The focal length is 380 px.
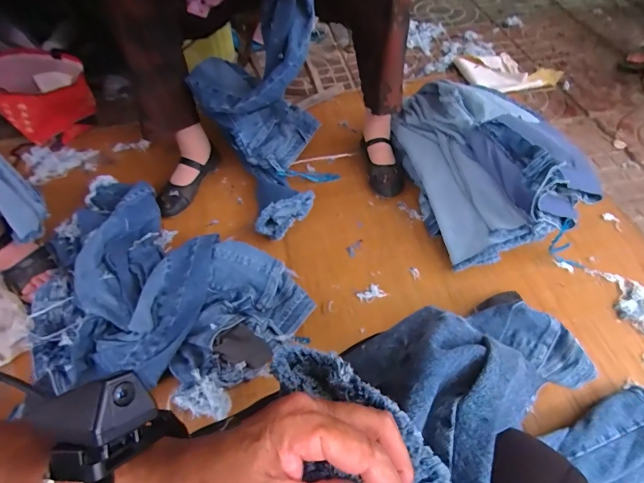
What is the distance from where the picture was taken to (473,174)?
2.616 feet

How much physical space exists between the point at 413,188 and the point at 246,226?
425 millimetres

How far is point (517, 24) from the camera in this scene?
1594 millimetres

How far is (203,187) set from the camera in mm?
1046

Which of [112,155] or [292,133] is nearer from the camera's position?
[292,133]

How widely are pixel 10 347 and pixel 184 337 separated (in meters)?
0.420

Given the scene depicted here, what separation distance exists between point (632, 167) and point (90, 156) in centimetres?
159.4

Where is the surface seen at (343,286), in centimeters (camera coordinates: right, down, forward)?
(4.6, 9.5, 79.7)

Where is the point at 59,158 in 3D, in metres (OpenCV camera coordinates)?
(-0.866, -0.273, 1.286)

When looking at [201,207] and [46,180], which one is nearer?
[201,207]

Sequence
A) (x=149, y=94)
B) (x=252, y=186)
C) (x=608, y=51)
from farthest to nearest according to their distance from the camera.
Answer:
1. (x=608, y=51)
2. (x=252, y=186)
3. (x=149, y=94)

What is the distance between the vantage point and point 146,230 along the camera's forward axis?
3.101ft

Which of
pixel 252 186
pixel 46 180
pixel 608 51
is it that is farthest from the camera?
pixel 608 51

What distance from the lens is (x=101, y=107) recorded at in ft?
4.718

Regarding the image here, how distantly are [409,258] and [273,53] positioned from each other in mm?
493

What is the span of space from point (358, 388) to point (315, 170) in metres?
0.868

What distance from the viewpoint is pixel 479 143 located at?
78.7cm

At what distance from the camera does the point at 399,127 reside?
3.235 feet

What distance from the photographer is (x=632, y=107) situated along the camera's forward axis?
116.3 centimetres

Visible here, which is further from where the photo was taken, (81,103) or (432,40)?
(432,40)

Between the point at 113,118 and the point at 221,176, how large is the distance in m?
0.687

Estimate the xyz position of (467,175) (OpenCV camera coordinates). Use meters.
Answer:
(0.310, -0.139, 0.808)

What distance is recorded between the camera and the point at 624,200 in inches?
36.00
